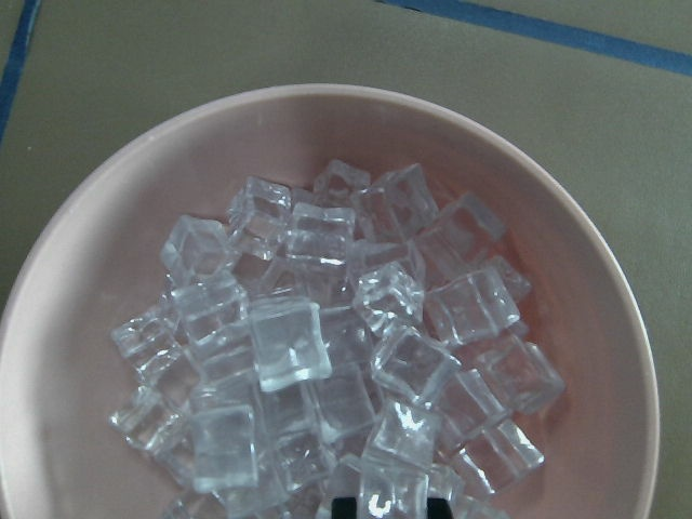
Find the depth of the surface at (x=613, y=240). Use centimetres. About 24.6 centimetres from the camera.
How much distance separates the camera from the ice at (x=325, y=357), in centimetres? Depth: 18.6 centimetres.
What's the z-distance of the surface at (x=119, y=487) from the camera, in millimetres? About 196 millimetres.
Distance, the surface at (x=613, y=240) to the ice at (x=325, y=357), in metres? That's roughly 0.158 metres.
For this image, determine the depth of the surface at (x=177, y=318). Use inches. 7.9 inches.
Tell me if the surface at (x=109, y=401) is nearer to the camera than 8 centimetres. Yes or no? no
